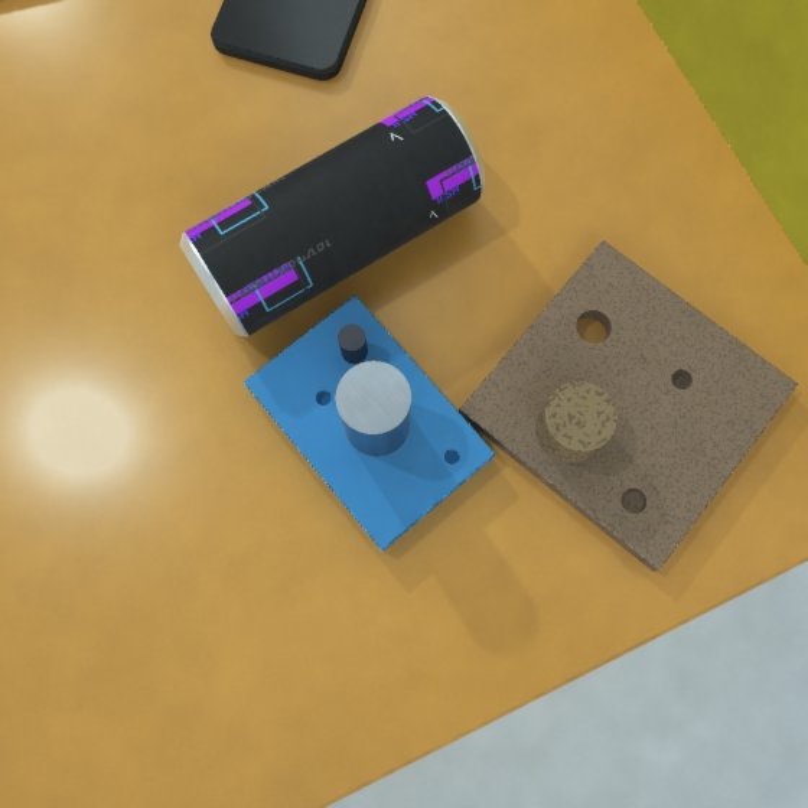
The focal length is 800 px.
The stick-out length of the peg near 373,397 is 0.047 metres.
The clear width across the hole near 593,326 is 0.016 metres.
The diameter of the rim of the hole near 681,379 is 0.010 metres.
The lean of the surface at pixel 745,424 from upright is 90 degrees.
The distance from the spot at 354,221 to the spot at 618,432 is 0.149 metres.
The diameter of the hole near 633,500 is 0.011 metres.
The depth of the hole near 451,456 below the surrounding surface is 0.003 metres.
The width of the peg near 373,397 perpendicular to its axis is 0.029 metres.
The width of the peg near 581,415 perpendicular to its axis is 0.030 metres.
